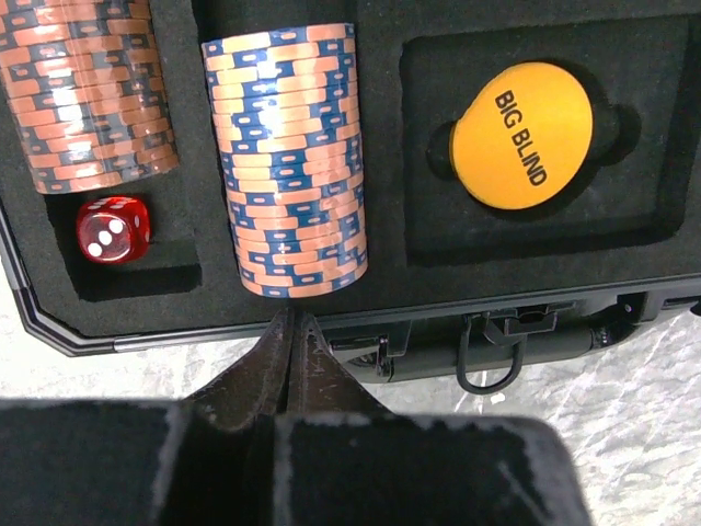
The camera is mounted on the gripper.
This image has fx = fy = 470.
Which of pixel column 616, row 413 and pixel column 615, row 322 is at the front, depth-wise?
pixel column 615, row 322

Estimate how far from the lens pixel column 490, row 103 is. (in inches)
6 in

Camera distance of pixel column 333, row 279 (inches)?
5 in

